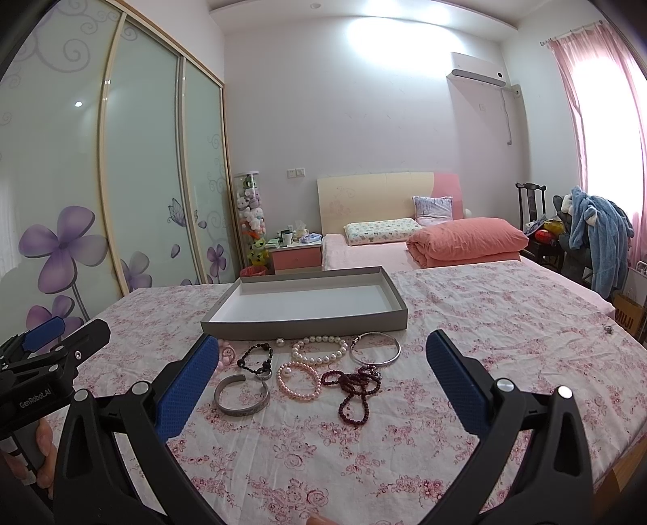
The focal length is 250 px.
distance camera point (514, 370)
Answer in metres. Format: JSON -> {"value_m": 0.216}
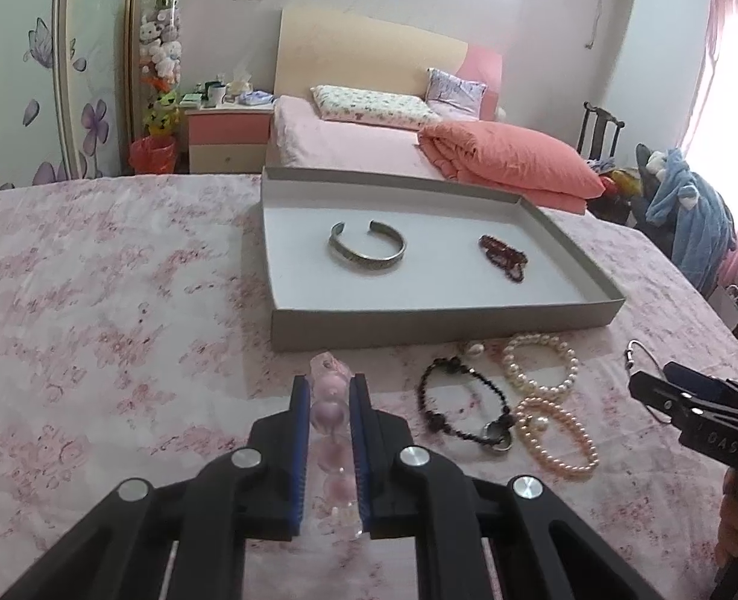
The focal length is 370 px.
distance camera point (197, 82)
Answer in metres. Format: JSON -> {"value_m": 1.725}
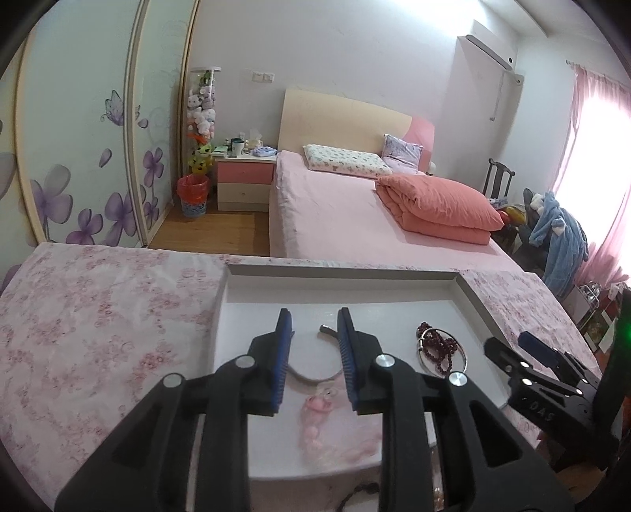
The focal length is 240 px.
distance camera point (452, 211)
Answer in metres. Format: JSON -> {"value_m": 1.089}
